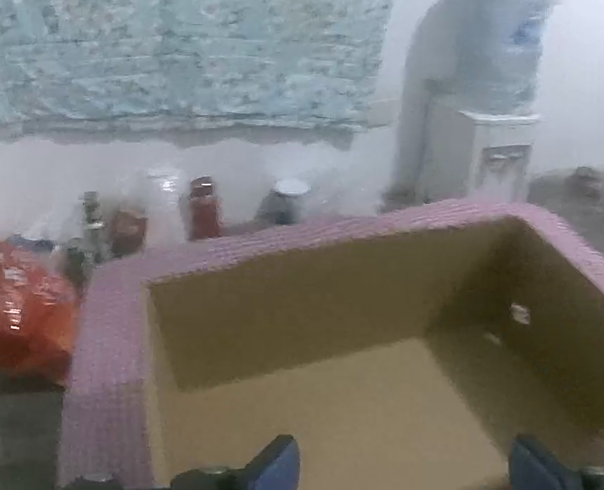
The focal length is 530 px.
Roughly how far is the spot at (343,142) from the spot at (129,134) in the actual scene? [mm] Number only.
640
How far back from the lens is the spot at (264,324)? [mm] Number only.
415
What is the distance between the camera and the red plastic bag? [mm] Number only.
925
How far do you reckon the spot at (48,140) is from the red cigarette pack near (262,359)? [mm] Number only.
no red cigarette pack in this image
In terms of distance to the camera, which is greater: the cardboard box near (330,399) or the spot at (170,216)?
spot at (170,216)
